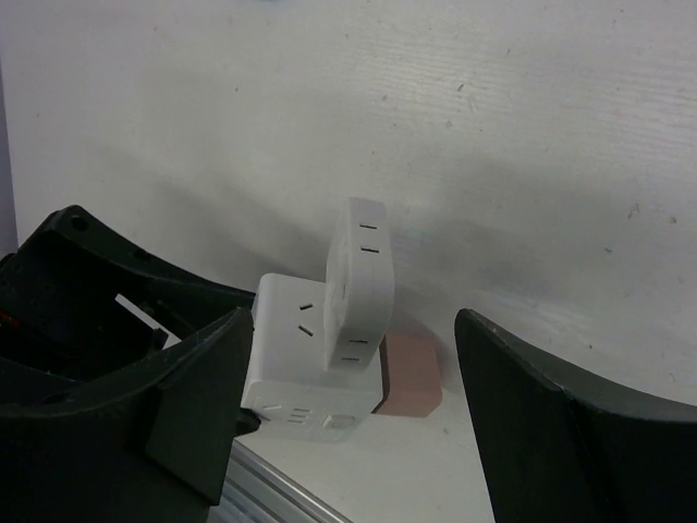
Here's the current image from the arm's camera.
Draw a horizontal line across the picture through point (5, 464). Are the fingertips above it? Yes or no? yes
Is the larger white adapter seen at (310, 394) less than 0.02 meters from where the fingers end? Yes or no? no
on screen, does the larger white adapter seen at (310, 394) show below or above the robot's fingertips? below
